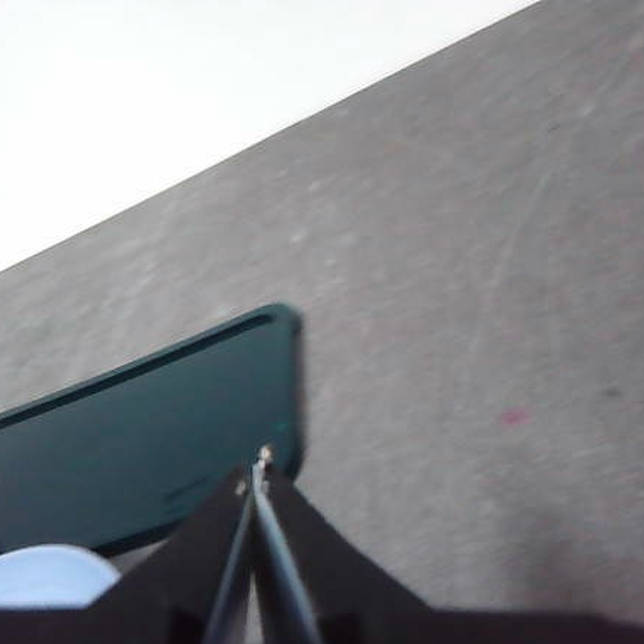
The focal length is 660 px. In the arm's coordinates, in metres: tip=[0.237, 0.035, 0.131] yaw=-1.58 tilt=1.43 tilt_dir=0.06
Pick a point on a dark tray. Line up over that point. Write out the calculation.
Dark tray: at (126, 450)
Where the gripper would land: below the image
Offset right in the image: about -0.130 m
Offset up in the image: about 0.207 m
Image right, in the arm's axes = (cos(yaw), sin(yaw)) = (cos(-1.58), sin(-1.58)) = (-0.009, -1.000)
Image up, in the arm's axes = (-sin(yaw), cos(yaw)) = (1.000, -0.009)
Move = offset right * image right + offset up * image up = -0.130 * (-0.009, -1.000) + 0.207 * (1.000, -0.009) = (0.208, 0.128) m
Goal = tip + move = (0.237, 0.035) + (0.208, 0.128) = (0.445, 0.163) m
Distance to move = sqrt(0.208^2 + 0.128^2) = 0.244 m
Lined up before moving (within 0.02 m)? 0.244 >= 0.02, so no
